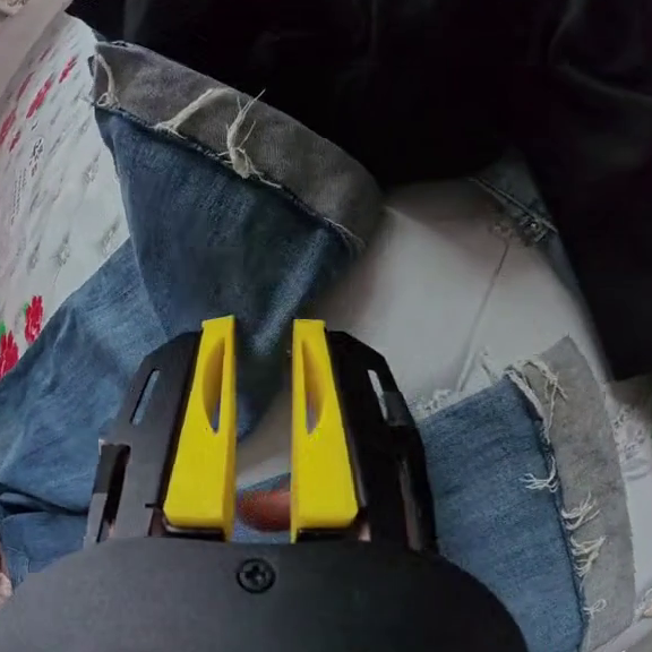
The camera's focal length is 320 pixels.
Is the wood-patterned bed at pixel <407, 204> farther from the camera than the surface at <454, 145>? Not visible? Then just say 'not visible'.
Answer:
not visible
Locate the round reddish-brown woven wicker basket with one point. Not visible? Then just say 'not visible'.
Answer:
not visible
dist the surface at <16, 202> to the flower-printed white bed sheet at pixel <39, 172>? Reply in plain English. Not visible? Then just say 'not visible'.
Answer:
approx 13.1 cm
